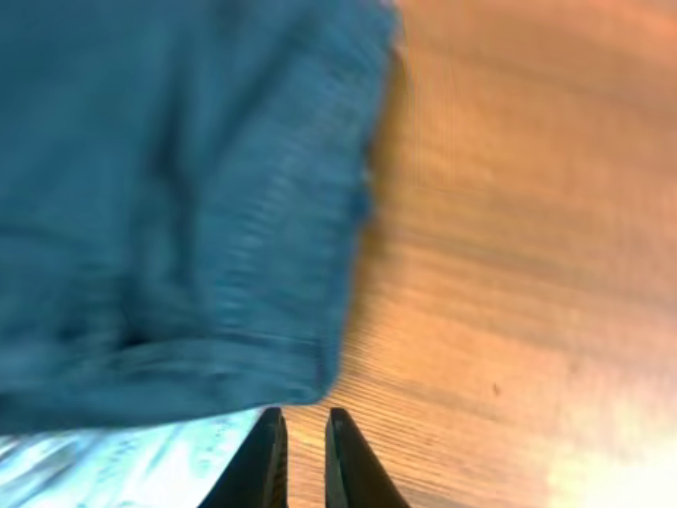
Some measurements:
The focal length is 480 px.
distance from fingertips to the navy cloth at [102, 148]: 254 mm
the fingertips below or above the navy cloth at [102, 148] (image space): below
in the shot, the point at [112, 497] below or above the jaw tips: below
